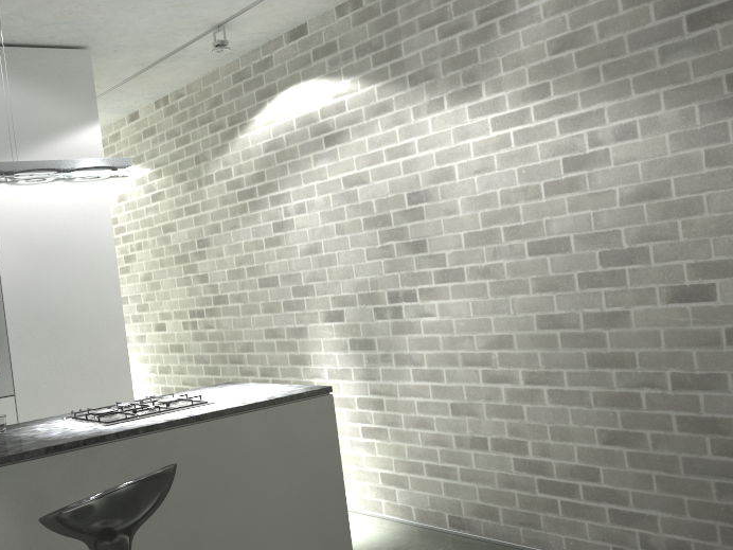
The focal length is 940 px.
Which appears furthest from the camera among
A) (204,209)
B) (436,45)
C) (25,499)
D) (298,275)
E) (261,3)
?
(204,209)

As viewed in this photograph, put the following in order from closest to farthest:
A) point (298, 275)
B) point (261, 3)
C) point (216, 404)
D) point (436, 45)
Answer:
1. point (216, 404)
2. point (436, 45)
3. point (261, 3)
4. point (298, 275)

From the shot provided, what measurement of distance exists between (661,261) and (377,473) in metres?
2.34

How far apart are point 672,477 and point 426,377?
59.3 inches

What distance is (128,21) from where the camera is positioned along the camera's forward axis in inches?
203

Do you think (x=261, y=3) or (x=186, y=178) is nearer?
(x=261, y=3)

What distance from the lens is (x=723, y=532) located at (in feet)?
12.6

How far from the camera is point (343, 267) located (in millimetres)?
5619

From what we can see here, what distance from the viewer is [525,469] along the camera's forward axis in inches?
183

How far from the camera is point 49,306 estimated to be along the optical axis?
5.26m

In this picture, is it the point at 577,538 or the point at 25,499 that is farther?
the point at 577,538

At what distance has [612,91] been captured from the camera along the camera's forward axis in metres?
4.03

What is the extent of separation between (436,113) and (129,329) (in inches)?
169

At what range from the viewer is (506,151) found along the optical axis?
178 inches

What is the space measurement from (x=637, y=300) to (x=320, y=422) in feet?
4.72

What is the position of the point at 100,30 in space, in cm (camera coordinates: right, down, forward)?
(-151, -139, 523)

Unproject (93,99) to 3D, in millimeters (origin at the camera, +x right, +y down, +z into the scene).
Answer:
(-1628, -1050, 5518)

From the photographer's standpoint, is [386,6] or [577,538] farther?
[386,6]

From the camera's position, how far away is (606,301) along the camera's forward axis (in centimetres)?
416

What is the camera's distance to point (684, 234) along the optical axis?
12.6 feet

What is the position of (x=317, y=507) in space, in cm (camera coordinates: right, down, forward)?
(-21, 99, 401)

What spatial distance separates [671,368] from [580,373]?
467 millimetres

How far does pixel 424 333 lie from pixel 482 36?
1585 millimetres
